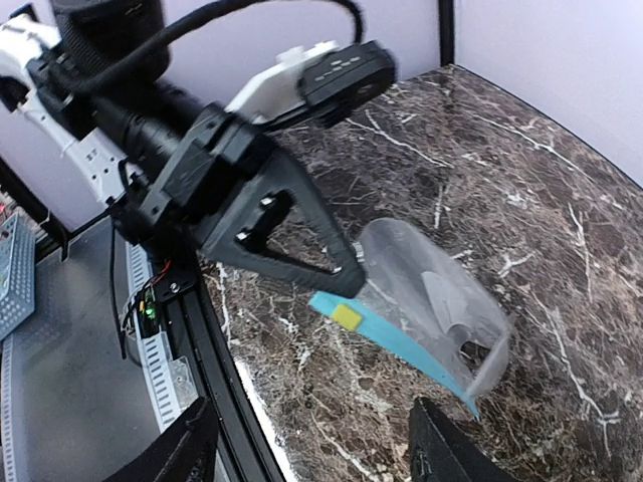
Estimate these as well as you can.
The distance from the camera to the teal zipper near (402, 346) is 7 inches.
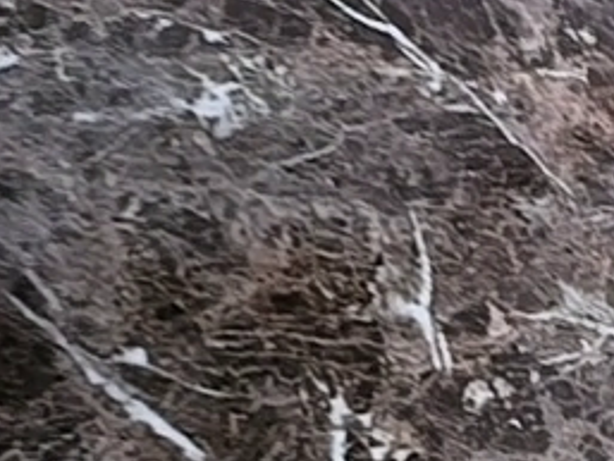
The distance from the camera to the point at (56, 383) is 10 inches.
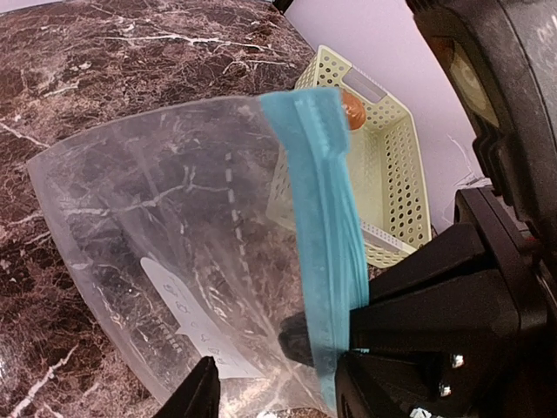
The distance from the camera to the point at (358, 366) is 3 inches.
